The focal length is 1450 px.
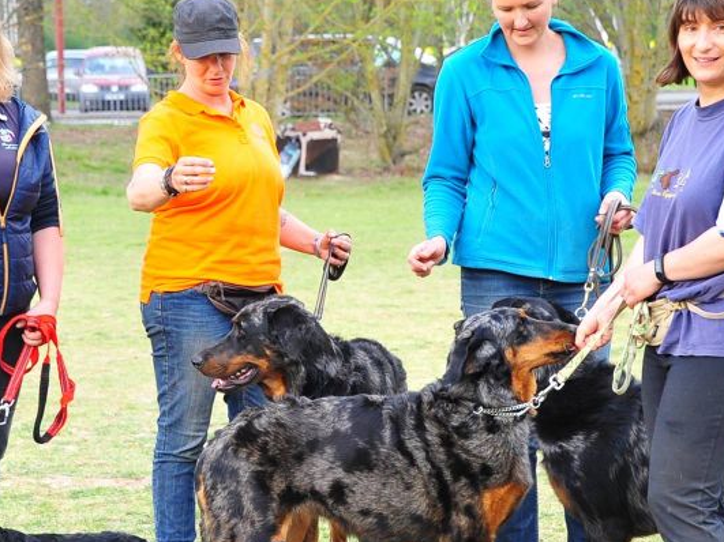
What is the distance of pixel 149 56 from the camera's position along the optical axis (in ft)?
91.3

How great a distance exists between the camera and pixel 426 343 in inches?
378

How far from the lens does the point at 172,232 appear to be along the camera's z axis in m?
4.67

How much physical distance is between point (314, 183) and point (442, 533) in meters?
19.9

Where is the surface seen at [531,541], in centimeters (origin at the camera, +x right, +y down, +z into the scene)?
(56, 90, 481)

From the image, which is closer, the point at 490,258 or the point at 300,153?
the point at 490,258

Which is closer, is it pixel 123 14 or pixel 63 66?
pixel 123 14

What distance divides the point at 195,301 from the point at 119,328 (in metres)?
6.20

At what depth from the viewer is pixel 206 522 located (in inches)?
167

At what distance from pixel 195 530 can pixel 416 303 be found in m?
6.79

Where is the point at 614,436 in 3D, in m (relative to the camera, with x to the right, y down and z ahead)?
(0.76, 0.50, 4.39)

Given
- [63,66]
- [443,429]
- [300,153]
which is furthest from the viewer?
[63,66]

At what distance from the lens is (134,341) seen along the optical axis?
10.2 meters

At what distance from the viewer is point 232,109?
4787 mm

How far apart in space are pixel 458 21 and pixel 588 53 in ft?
73.5

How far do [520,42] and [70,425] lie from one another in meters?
3.97

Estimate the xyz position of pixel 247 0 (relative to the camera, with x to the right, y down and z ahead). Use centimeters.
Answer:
(-185, -437, 2352)

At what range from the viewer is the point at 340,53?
2448 cm

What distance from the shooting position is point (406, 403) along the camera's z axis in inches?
170

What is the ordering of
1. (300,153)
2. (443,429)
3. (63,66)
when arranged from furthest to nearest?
(63,66) > (300,153) > (443,429)

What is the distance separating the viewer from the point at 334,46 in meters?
23.8

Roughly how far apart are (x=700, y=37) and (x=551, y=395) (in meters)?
1.34

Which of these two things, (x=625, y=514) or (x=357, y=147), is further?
(x=357, y=147)
